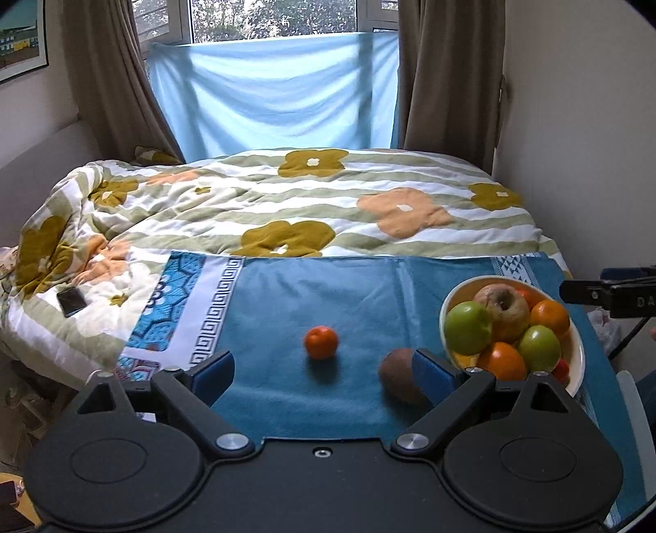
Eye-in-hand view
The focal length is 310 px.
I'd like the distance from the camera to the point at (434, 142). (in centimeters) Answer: About 136.1 centimeters
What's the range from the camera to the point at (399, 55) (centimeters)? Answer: About 111.9 centimeters
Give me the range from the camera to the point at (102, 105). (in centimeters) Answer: About 113.4 centimeters
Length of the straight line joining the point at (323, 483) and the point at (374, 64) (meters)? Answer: About 1.690 meters
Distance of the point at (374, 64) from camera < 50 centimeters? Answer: No
